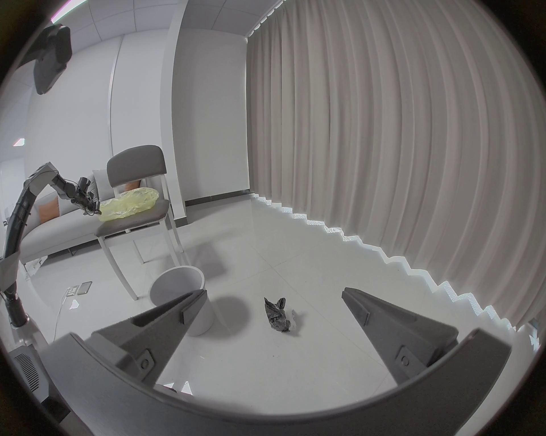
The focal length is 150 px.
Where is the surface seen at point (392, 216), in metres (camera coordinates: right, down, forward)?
(0.781, -0.010, 0.798)

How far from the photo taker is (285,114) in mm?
1402

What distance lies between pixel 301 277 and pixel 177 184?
4.671 ft

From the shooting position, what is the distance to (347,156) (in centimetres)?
102.9

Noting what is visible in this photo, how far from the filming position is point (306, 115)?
1.219 metres

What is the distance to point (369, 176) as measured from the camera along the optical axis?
2.981 ft

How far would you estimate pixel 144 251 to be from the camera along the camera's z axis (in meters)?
1.003

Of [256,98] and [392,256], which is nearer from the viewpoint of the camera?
[392,256]

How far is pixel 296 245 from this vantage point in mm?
1104

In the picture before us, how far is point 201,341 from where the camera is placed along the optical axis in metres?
0.453

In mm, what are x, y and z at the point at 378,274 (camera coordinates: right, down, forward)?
(655, 349, 754)

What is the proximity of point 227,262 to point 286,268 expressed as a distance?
0.395 meters

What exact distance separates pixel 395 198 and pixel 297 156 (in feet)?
3.167

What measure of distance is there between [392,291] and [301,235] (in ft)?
2.614

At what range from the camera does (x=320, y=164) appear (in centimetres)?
122.8

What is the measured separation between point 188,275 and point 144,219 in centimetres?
32.4

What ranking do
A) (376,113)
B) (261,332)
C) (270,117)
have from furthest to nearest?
(270,117) > (376,113) > (261,332)

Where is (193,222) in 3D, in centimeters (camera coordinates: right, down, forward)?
(-90.2, 4.3, 155.1)

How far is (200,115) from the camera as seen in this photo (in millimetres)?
1751

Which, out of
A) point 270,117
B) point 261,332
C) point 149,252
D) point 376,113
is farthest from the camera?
point 270,117

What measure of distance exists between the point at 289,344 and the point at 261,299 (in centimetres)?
26.0

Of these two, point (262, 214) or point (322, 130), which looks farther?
point (262, 214)
